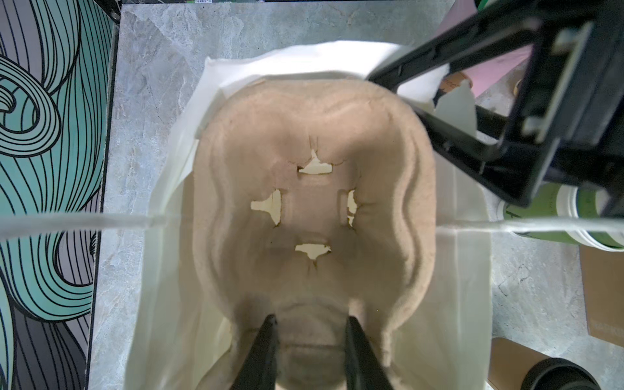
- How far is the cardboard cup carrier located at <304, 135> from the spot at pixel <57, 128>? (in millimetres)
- That's roughly 452 mm.
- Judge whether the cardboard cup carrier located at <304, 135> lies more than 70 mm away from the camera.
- Yes
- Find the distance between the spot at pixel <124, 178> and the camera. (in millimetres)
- About 357 mm from the camera.
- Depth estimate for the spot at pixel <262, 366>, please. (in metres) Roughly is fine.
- Its depth is about 0.07 m.
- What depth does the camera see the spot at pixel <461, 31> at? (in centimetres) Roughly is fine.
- About 8 cm from the camera.
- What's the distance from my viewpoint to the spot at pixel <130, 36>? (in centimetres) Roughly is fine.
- Close to 39 cm.
